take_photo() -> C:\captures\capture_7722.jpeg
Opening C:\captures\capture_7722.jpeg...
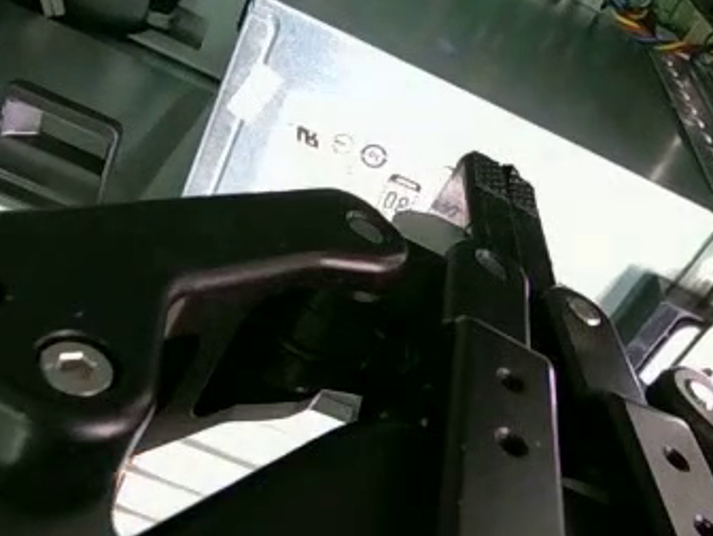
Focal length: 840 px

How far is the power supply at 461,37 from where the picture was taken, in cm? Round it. Approx. 23 centimetres.
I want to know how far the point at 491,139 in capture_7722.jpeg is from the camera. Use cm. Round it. Approx. 21 centimetres.
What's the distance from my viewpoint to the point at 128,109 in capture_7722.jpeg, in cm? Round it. Approx. 32 centimetres.
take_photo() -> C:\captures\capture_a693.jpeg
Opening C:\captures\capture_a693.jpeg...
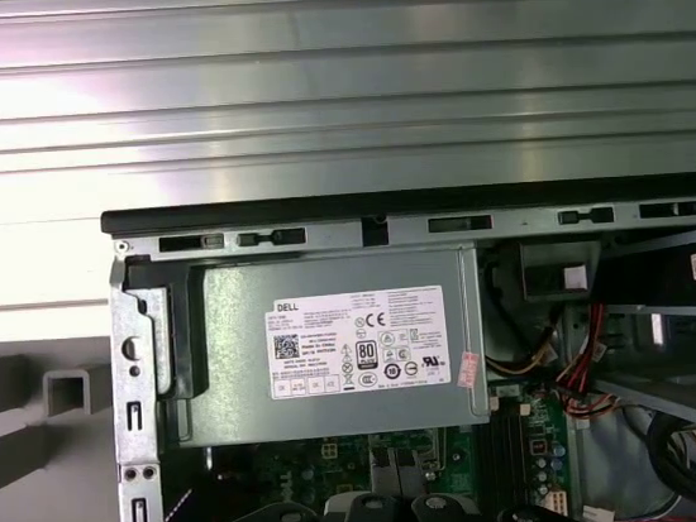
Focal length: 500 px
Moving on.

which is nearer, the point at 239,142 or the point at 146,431 The point at 146,431.
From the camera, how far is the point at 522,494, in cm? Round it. Approx. 34 centimetres.
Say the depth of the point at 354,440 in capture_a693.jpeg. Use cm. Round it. Approx. 34 centimetres.
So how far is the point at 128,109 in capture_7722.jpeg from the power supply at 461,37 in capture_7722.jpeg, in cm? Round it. Approx. 14 centimetres.
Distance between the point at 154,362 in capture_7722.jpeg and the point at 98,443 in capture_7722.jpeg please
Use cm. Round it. Approx. 1 centimetre.
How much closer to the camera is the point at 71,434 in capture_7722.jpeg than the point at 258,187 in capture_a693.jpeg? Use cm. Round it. 31 centimetres.
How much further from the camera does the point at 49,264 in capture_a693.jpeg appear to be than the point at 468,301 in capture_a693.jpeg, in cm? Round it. Approx. 16 centimetres.
